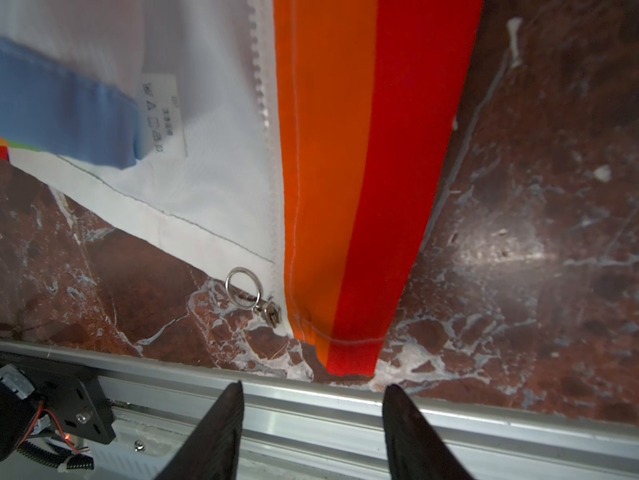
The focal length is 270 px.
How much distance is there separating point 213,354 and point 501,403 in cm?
15.2

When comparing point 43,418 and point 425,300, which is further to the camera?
point 43,418

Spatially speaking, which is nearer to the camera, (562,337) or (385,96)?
(385,96)

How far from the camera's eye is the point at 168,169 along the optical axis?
0.127 m

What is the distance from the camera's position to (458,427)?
5.15 inches

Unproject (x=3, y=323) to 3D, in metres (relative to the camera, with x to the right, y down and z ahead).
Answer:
(-0.280, 0.069, 0.228)

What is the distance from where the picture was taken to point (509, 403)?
121 millimetres

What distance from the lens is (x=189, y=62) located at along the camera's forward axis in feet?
0.345

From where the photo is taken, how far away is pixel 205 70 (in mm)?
105

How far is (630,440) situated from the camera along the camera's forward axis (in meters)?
0.112

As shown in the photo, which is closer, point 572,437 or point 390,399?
point 390,399

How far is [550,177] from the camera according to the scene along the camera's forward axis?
92mm

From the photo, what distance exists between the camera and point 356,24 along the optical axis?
0.080 meters

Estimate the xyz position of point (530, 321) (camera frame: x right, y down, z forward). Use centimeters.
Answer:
(8.2, 3.0, 10.8)

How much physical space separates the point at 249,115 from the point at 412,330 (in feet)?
0.364

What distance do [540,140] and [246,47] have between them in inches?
4.14

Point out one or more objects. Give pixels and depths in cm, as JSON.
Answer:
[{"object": "white care label", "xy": [162, 120], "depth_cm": 11.7}, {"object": "small metal slider", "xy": [270, 313], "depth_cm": 14.0}]

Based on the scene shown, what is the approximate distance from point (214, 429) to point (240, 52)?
116mm
